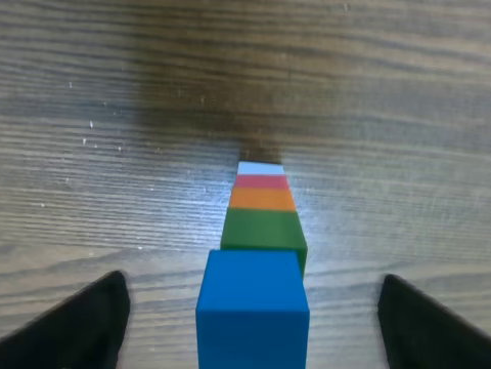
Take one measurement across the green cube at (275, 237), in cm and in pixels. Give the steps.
Real size ~ 2.8 cm
Edges: (224, 226), (306, 244)
Size in the image = sqrt((306 - 224)**2 + (244 - 226)**2) = 84 px
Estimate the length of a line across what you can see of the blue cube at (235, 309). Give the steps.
Real size ~ 2.5 cm
Edges: (196, 309), (308, 309)
Size in the image = 308 - 196 = 112 px
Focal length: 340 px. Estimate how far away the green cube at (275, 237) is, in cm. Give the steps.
Distance = focal length * real size / size in the image = 340 * 2.8 / 84 = 11.3 cm
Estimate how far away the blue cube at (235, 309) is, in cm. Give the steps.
Distance = focal length * real size / size in the image = 340 * 2.5 / 112 = 7.6 cm
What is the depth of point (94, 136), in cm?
19.2
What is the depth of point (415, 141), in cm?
19.3
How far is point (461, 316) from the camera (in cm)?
23.1
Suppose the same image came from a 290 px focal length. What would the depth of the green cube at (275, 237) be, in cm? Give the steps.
Distance = focal length * real size / size in the image = 290 * 2.8 / 84 = 9.7 cm
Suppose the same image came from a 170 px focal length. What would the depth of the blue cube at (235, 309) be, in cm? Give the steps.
Distance = focal length * real size / size in the image = 170 * 2.5 / 112 = 3.8 cm
